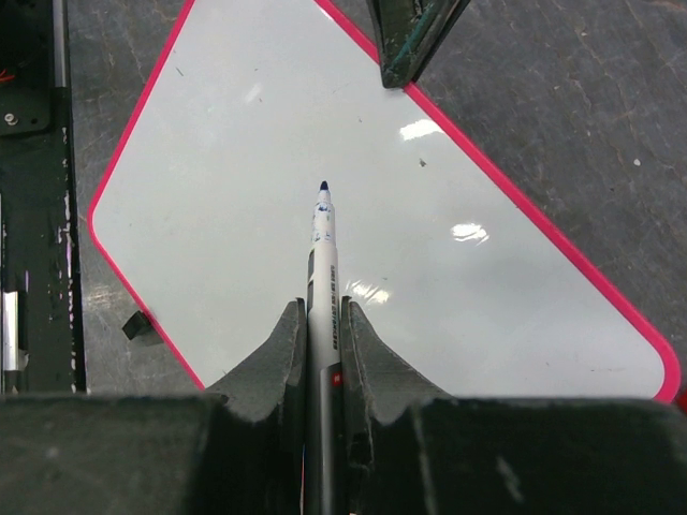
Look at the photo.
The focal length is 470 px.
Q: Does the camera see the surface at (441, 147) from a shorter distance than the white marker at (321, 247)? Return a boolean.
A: False
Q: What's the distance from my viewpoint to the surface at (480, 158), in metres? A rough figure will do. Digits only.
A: 0.23
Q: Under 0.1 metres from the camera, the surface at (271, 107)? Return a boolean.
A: False
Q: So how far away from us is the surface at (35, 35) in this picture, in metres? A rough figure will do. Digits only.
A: 0.45
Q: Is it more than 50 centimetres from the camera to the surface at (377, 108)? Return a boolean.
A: False
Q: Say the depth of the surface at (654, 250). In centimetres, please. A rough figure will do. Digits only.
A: 45
